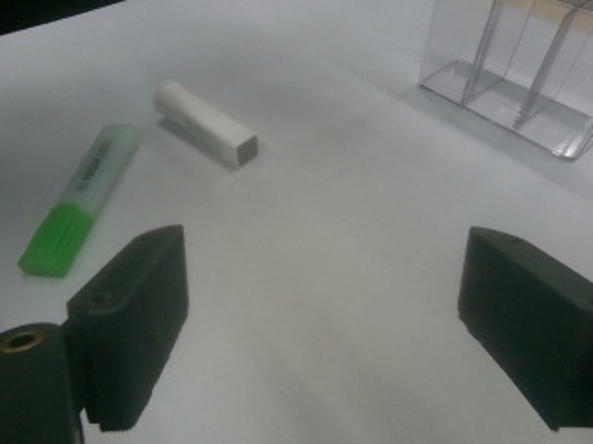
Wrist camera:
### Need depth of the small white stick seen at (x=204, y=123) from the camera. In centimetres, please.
That's 26.5 cm.

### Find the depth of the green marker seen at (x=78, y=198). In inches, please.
Looks like 9.2 in.

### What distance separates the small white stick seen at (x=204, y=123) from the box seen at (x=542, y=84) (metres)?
It comes to 0.212 m.

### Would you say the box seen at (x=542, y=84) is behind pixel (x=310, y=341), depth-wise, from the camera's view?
Yes

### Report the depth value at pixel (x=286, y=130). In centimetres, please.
Estimated at 28.9 cm.

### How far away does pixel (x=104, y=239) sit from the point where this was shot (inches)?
It's 9.0 in away.

